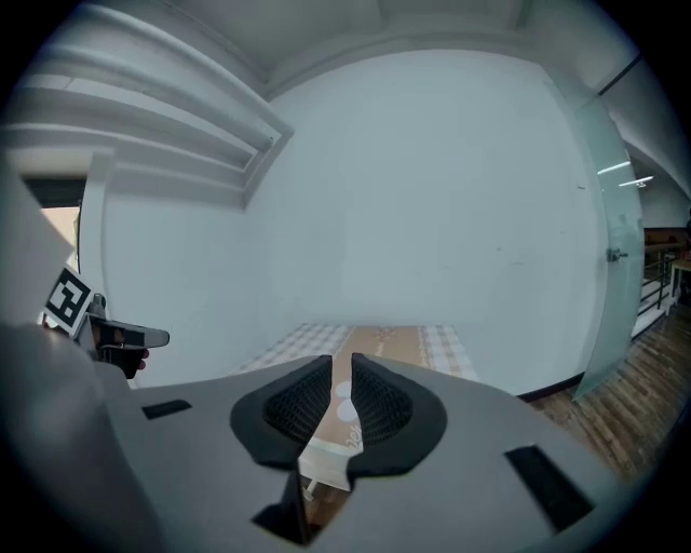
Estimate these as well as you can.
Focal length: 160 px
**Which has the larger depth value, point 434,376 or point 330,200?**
point 330,200

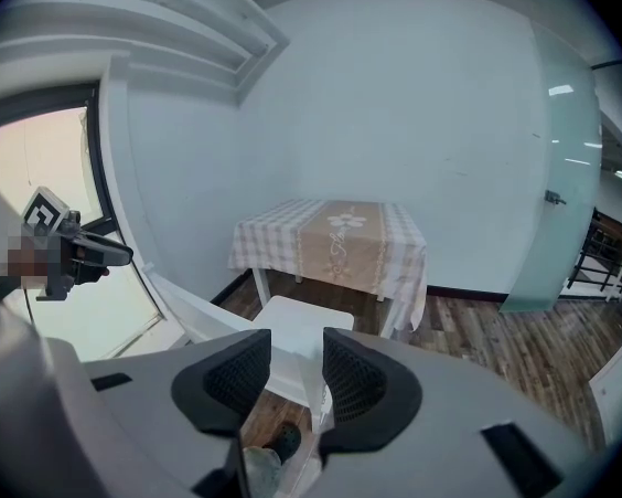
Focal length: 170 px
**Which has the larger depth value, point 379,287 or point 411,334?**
point 411,334

